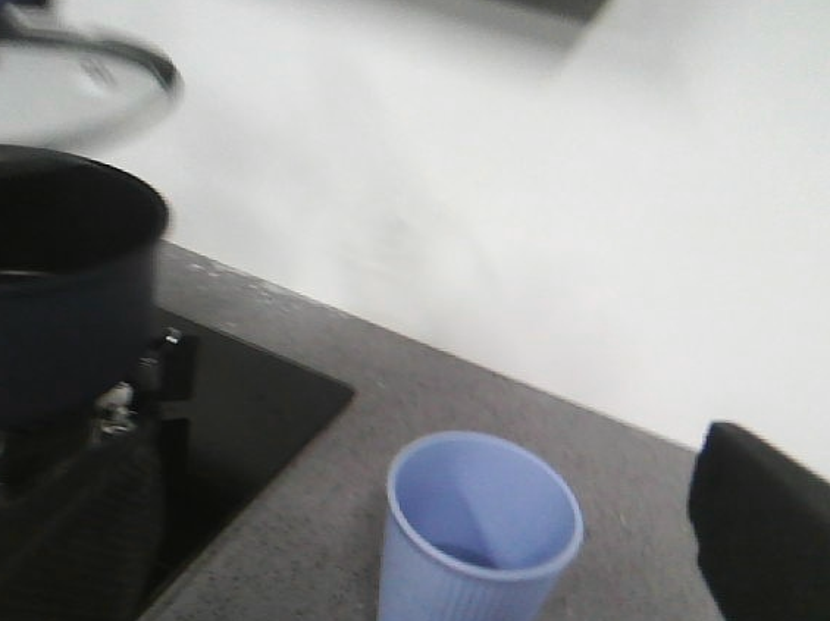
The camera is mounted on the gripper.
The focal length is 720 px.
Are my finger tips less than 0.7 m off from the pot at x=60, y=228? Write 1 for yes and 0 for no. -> 1
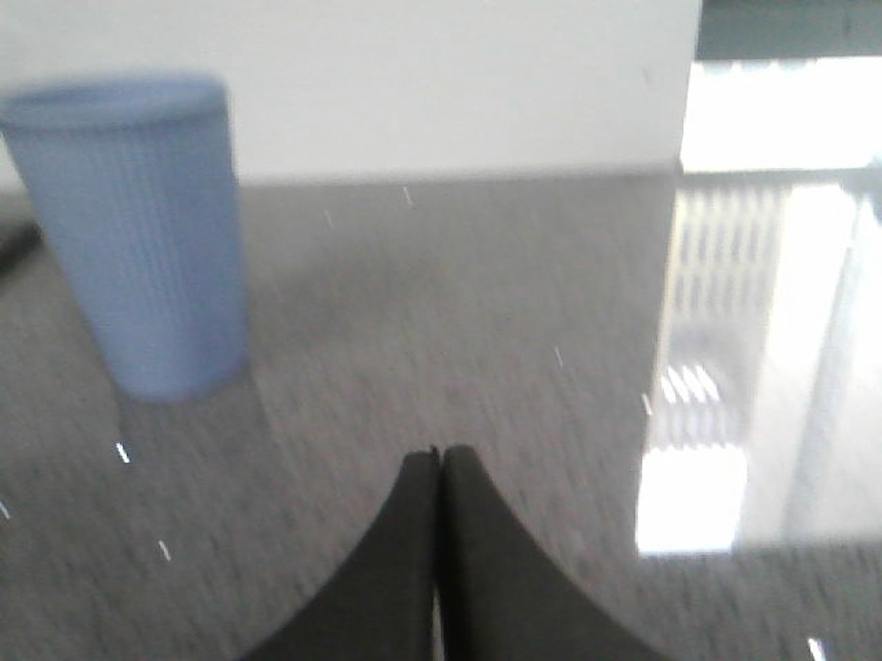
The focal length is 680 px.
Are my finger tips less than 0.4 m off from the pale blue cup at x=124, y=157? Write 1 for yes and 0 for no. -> 1
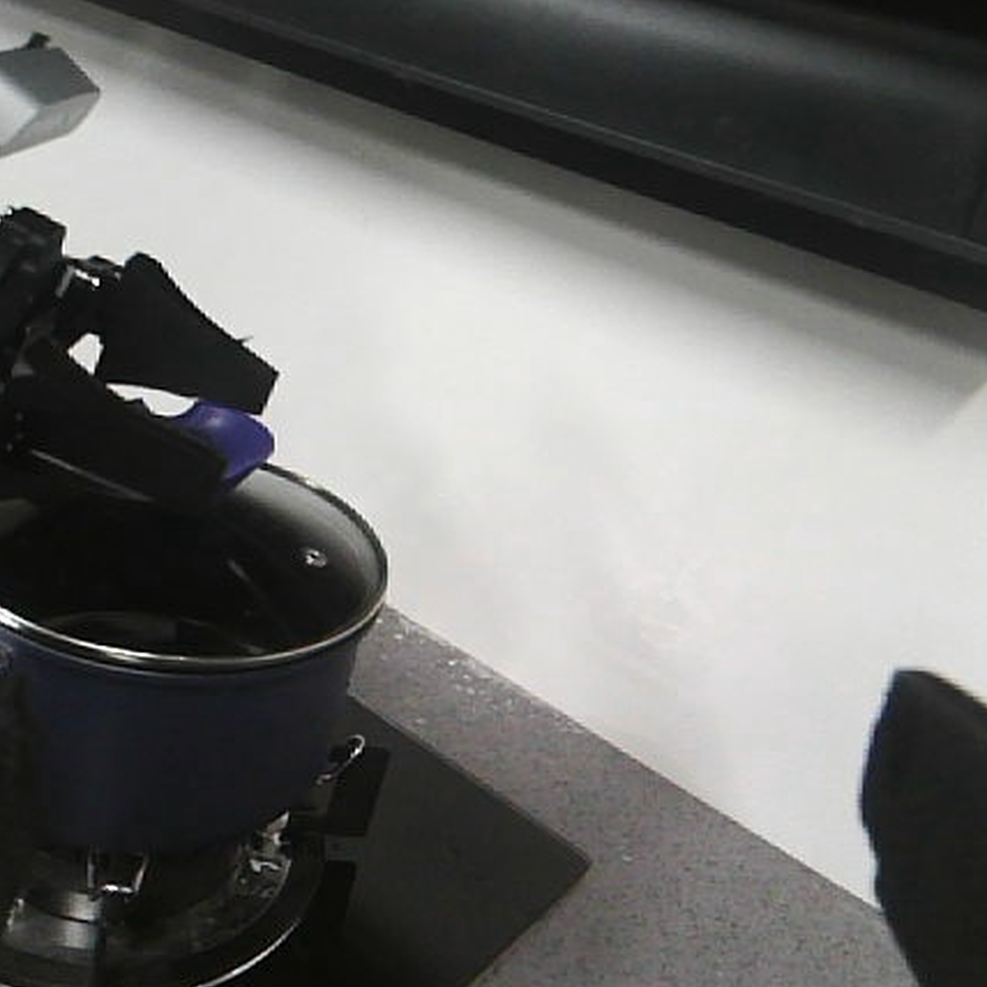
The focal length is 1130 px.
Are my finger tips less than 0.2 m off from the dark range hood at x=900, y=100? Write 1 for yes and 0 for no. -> 0
